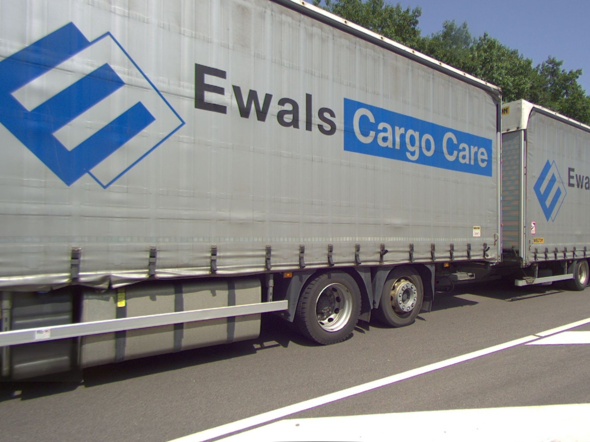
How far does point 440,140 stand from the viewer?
5673 mm

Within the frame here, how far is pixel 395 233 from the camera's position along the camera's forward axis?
201 inches

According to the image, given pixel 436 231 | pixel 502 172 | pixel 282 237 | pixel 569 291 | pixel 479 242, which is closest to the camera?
pixel 282 237

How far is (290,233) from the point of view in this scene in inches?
169

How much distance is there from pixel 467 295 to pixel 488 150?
118 inches

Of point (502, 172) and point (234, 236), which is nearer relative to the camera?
point (234, 236)

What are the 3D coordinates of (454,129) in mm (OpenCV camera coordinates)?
(2632, -1461, 5838)

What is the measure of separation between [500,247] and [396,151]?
3180 mm

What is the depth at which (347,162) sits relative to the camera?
15.2 feet

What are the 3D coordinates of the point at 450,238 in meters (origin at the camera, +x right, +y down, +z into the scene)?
(2.57, 0.28, 5.83)

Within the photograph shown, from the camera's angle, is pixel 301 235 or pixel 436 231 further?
pixel 436 231

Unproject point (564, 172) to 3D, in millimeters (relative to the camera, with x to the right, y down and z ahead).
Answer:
(6169, -1082, 7923)

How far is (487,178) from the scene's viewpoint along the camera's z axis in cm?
637

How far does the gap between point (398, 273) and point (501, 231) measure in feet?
9.34

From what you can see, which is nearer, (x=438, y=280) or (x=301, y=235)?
(x=301, y=235)

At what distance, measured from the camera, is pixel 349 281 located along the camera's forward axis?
15.3 ft

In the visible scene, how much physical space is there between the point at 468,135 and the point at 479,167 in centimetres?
59

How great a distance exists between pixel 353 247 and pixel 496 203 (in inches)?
139

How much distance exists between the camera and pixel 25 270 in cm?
297

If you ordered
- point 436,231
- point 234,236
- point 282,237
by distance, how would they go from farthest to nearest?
point 436,231 → point 282,237 → point 234,236

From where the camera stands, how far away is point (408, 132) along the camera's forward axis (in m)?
5.38

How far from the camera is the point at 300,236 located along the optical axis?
446 cm

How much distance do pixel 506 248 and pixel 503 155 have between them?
1701 mm
